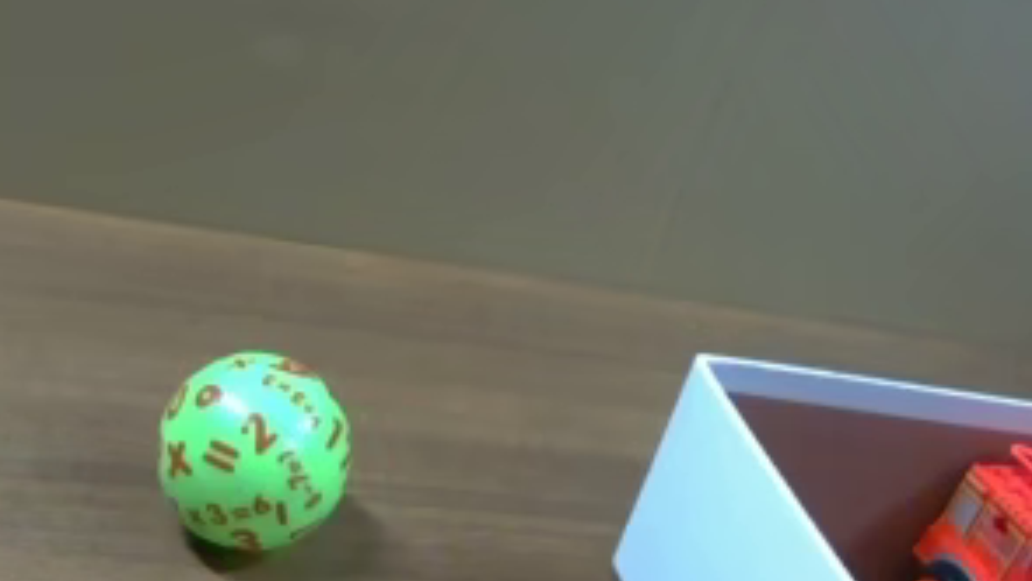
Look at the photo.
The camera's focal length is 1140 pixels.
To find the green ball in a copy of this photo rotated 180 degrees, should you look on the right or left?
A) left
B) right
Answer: B
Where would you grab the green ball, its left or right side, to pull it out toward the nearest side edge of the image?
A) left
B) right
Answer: A
